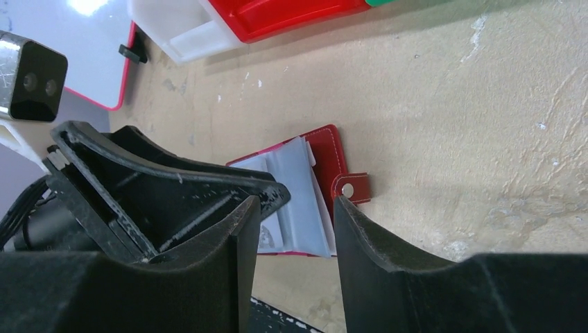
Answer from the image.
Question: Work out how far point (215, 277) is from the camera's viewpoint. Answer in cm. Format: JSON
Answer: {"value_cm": 7.0}

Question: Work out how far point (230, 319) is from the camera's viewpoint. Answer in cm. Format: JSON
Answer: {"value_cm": 8.3}

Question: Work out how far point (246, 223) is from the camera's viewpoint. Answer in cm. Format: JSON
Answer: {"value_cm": 10.7}

